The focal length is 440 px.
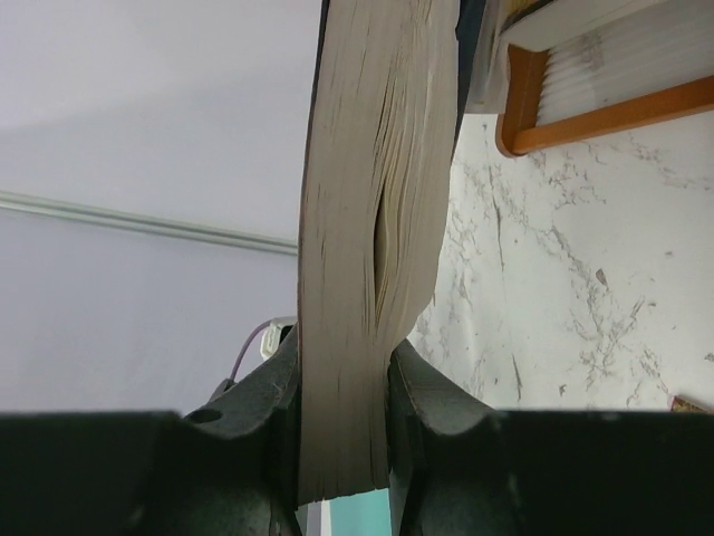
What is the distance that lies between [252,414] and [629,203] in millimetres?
354

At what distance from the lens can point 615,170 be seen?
13.72 inches

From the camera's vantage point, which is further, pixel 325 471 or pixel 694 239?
pixel 694 239

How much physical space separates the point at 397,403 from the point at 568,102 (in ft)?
1.332

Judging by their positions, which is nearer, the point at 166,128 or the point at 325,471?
the point at 325,471

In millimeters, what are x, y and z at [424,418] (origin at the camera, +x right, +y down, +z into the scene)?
(11, 24, 71)

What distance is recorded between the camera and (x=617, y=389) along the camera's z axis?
32.2cm

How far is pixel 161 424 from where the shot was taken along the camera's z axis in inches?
1.45

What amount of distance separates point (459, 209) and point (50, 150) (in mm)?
677

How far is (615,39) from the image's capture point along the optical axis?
0.366m

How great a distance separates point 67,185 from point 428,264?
36.48 inches

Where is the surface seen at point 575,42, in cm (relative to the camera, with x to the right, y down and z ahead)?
(20.7, -21.3, 40.6)

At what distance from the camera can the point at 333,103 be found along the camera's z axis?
3.93 inches

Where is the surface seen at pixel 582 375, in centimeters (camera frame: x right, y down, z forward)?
(18.5, 8.6, 35.1)

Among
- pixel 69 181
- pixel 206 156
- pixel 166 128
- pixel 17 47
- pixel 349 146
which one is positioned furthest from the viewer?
pixel 69 181

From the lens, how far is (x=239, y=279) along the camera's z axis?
1000 mm

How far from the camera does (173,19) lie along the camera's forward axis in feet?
1.631

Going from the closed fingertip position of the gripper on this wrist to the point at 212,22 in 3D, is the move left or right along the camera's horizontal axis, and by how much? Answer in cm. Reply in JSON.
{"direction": "left", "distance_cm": 16.3}

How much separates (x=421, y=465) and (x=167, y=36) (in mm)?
597

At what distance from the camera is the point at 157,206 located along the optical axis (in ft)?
2.951

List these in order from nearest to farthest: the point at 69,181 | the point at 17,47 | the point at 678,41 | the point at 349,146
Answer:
the point at 349,146, the point at 678,41, the point at 17,47, the point at 69,181

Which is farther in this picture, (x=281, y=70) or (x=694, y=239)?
(x=281, y=70)

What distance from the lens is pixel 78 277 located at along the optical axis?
876 millimetres

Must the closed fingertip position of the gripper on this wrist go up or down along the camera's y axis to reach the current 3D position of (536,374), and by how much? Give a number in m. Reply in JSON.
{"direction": "down", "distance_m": 0.076}

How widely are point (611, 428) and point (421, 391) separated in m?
0.055

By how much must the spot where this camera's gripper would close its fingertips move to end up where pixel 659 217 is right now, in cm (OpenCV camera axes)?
(22.0, -5.8, 16.0)

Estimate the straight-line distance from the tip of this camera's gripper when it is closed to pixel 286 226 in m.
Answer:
0.851
